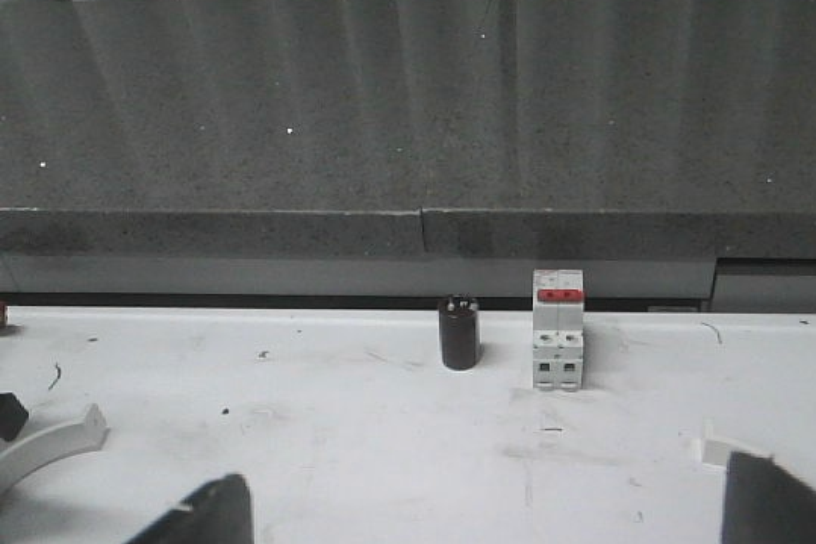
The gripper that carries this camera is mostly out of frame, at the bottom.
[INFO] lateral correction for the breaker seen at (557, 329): Right.
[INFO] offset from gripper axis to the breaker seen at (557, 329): Right: 2.0 inches / down: 4.7 inches.
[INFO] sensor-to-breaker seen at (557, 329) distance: 20.9 inches.
